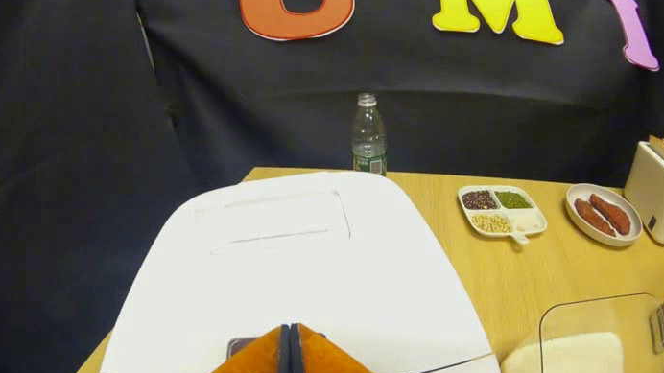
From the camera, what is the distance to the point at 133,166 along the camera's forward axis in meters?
0.67

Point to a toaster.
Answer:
(662, 190)

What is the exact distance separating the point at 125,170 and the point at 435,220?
73.0cm

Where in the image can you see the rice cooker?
(302, 268)

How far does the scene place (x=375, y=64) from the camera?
0.67m

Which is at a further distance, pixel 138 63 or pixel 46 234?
pixel 138 63

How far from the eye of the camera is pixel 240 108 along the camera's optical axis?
0.76 metres

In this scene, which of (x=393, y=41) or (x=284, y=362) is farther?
(x=393, y=41)

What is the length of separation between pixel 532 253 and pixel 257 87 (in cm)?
72.3

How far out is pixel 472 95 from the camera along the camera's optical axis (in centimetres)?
65.4

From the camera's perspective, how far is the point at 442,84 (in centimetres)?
65.9

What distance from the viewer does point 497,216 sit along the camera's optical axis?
504 millimetres

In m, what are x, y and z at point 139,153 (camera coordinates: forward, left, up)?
(0.679, 0.495, 0.105)

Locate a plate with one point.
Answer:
(604, 214)

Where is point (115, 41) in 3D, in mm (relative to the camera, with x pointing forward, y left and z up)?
(538, 519, 427)

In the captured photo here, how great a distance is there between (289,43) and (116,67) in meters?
0.44

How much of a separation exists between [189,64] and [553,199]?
94.9cm

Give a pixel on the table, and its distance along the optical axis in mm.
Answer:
[532, 278], 370 mm

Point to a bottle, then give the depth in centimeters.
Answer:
(369,133), 53.4 centimeters

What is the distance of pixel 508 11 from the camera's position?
0.53m

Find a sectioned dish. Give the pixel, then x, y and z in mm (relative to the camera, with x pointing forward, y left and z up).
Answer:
(502, 209), at (521, -328, -44)

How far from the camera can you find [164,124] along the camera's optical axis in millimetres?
727
